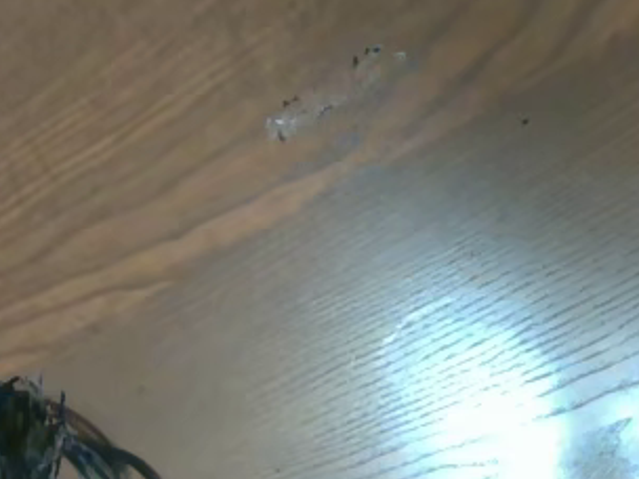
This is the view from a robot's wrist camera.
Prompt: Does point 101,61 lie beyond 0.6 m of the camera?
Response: No.

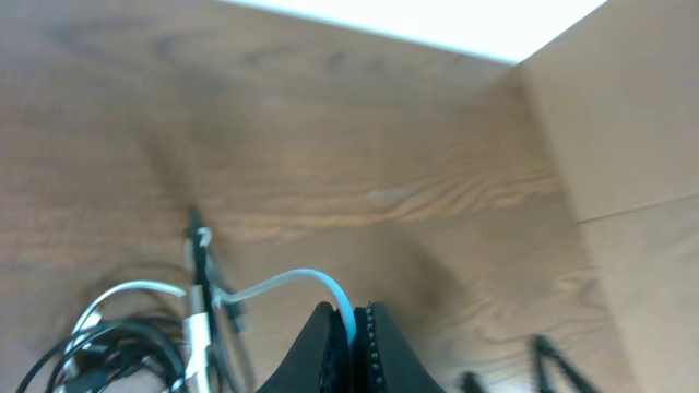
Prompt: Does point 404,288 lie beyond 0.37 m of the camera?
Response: Yes.

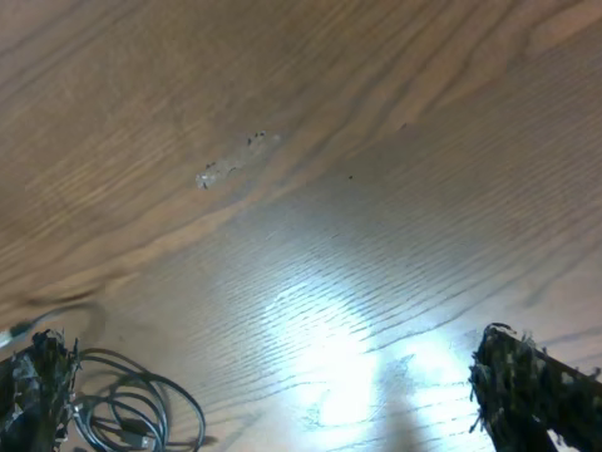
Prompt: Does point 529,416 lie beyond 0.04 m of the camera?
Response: Yes.

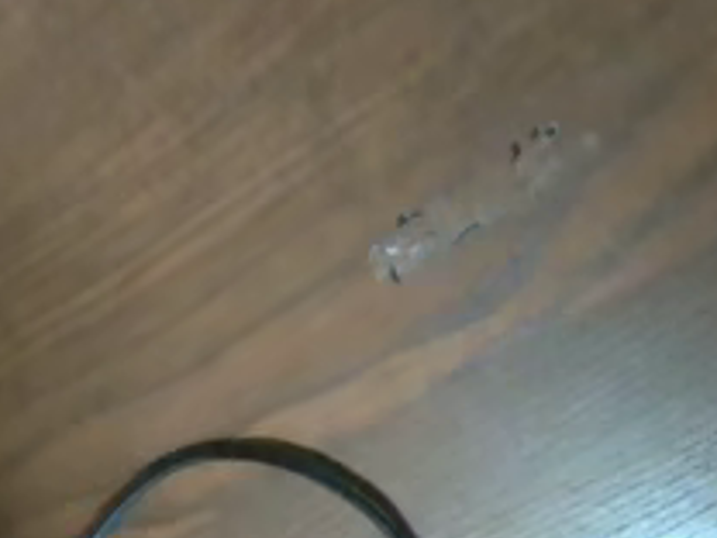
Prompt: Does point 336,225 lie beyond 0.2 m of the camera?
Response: Yes.

